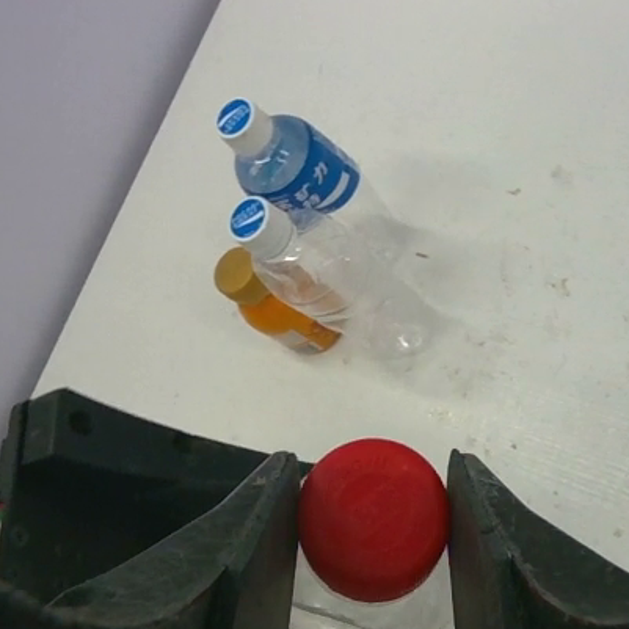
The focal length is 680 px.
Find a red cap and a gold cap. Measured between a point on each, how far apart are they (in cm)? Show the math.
Red cap: pixel (372, 510), depth ≈ 13.2 cm
Gold cap: pixel (229, 270), depth ≈ 51.7 cm
Gap in the image plane ≈ 15.6 cm
Depth gap = 51.7 - 13.2 = 38.5 cm
Total distance = sqrt(gap in the image plane^2 + depth gap^2) = sqrt(15.6^2 + 38.5^2) = 41.5 cm
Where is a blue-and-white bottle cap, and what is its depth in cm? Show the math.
Pixel: (243, 121)
Edge pixels: (223, 107), (265, 144)
Size in the image = sqrt((265 - 223)^2 + (144 - 107)^2) = 56 px
Real size ≈ 3.5 cm
Distance = focal length * real size / size in the image = 680 * 3.5 / 56 = 42.5 cm
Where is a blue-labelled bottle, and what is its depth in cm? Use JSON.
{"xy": [294, 168], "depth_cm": 45.3}
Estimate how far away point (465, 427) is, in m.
0.526
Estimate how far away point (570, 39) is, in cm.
57.9
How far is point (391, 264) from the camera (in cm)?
59.4
